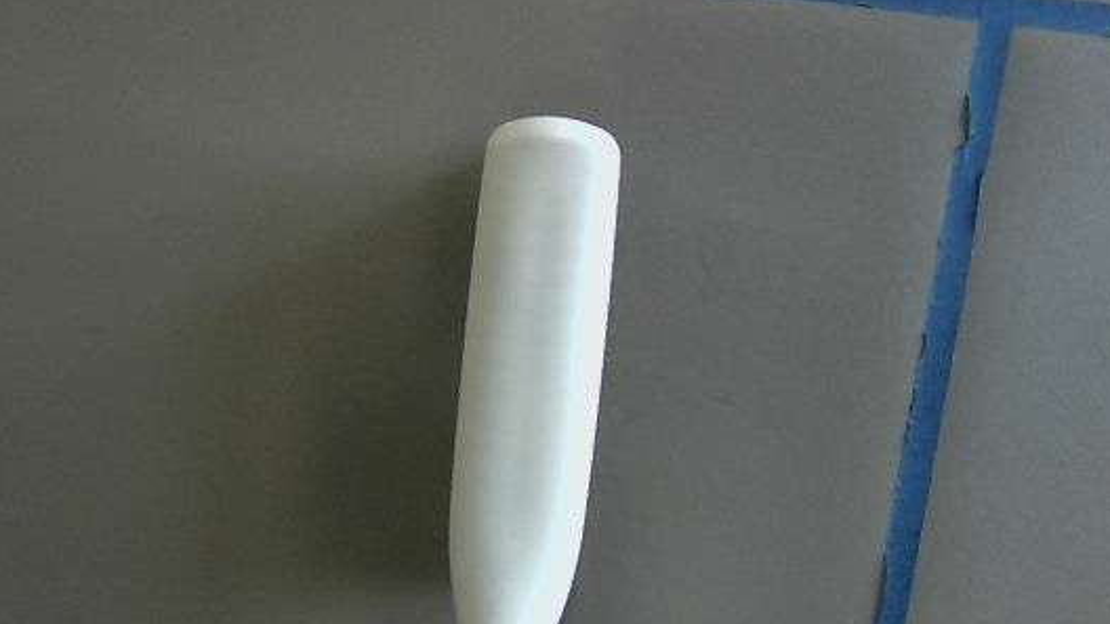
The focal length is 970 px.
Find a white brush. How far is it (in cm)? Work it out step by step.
Location: (535, 335)
Edges: (456, 469), (587, 482)
Size in the image = sqrt((587 - 456)^2 + (482 - 469)^2) = 132 px
Real size: about 3.7 cm
Depth = focal length * real size / size in the image = 970 * 3.7 / 132 = 27.2 cm
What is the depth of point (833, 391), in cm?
30.2
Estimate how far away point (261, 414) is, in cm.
32.8
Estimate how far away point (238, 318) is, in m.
0.33
